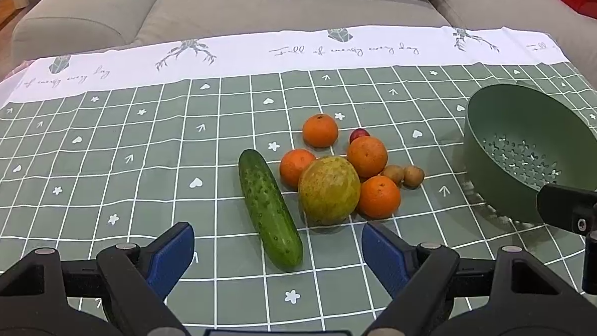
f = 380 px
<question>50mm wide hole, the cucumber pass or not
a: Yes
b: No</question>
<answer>a</answer>
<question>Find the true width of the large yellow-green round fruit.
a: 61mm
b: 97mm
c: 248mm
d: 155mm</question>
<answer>a</answer>
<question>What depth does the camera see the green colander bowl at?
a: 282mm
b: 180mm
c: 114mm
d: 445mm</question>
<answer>d</answer>
